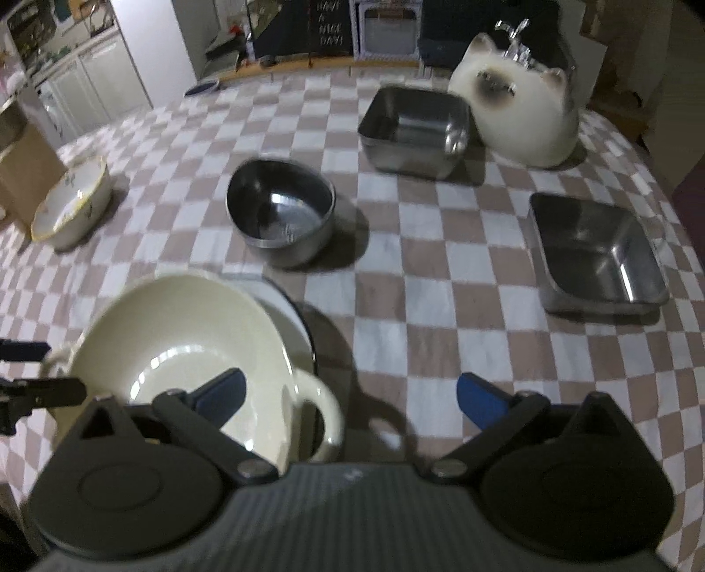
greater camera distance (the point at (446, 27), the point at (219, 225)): The point at (446, 27)
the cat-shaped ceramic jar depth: 0.270 metres
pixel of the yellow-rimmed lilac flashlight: Yellow-rimmed lilac flashlight not visible
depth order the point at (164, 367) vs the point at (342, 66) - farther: The point at (342, 66)
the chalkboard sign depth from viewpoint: 1.370 metres
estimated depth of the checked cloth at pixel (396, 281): 0.253 metres
